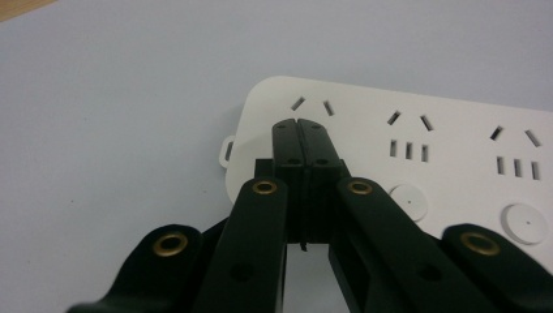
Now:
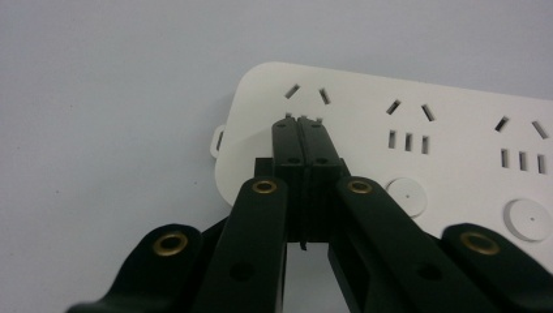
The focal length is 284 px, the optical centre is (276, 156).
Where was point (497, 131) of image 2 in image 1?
[492, 139]
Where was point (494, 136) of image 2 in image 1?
[490, 144]
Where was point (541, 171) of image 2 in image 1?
[536, 177]
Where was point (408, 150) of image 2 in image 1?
[409, 158]
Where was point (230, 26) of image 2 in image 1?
[237, 43]
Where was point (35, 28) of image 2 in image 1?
[53, 45]
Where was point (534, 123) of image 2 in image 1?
[527, 132]
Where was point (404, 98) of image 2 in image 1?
[404, 109]
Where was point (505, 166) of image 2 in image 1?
[501, 172]
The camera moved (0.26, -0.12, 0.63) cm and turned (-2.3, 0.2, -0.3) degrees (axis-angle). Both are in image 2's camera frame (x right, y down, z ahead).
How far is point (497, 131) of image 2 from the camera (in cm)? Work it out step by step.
Same point in image 1: (492, 139)
Lens distortion: small
Without the rotation = (492, 139) rotated by (2.3, -0.2, 0.3) degrees = (491, 129)
Disparity in x = 491 - 497 = -6 px, too small to triangulate
Estimated depth ≈ 11.2 cm
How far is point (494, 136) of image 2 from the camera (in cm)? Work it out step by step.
Same point in image 1: (490, 144)
Lens distortion: small
Without the rotation = (490, 144) rotated by (2.3, -0.2, 0.3) degrees = (489, 134)
Disparity in x = 489 - 494 = -5 px, too small to triangulate
Estimated depth ≈ 11.1 cm
